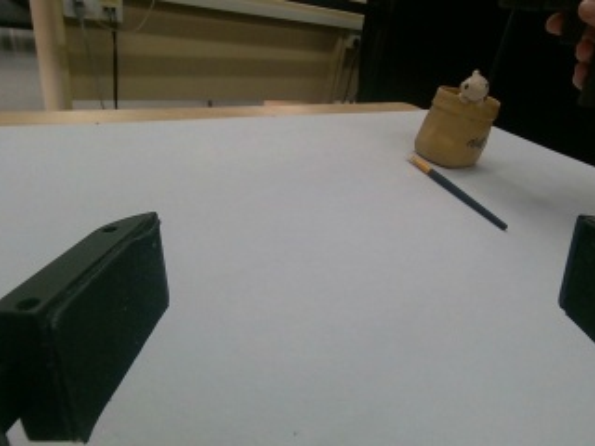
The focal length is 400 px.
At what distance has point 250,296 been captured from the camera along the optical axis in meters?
0.223

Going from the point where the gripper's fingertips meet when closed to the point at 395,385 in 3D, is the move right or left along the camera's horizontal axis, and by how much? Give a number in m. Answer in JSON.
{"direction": "right", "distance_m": 0.029}

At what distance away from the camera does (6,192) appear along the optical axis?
26.8 centimetres

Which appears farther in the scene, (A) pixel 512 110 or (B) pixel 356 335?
(A) pixel 512 110

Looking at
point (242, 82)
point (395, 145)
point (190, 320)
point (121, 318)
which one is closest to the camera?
point (121, 318)

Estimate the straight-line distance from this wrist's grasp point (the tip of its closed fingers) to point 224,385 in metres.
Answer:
0.101

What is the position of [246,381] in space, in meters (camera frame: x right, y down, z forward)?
(-0.022, 0.070, 0.178)

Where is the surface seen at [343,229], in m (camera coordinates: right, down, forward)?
(0.034, 0.005, 0.298)

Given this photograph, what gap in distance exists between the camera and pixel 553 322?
0.794ft

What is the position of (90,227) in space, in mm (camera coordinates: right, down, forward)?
(-125, 3, 250)

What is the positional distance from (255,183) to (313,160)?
0.086 metres

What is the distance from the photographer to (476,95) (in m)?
0.407

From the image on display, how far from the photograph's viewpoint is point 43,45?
1514 mm

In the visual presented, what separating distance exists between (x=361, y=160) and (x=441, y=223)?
0.420 ft

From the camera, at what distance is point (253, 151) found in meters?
0.395

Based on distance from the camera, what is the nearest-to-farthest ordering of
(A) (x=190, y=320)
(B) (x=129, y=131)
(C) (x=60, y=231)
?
(A) (x=190, y=320) < (C) (x=60, y=231) < (B) (x=129, y=131)

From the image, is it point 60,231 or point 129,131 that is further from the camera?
point 129,131

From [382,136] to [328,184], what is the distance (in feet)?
0.622

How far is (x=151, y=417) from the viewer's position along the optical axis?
0.519 ft

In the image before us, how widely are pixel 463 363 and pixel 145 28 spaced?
1567mm

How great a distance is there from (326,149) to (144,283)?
1.199 feet

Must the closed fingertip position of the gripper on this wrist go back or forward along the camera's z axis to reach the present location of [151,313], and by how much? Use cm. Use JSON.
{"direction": "back", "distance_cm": 2.3}

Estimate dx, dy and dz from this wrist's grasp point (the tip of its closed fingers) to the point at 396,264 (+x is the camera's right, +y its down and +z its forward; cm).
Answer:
(5.1, 2.2, 15.8)

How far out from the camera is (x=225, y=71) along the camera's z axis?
1685 mm

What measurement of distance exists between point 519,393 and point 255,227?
0.184 meters

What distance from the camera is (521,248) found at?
31.7 cm

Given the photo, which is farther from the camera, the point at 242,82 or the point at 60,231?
the point at 242,82
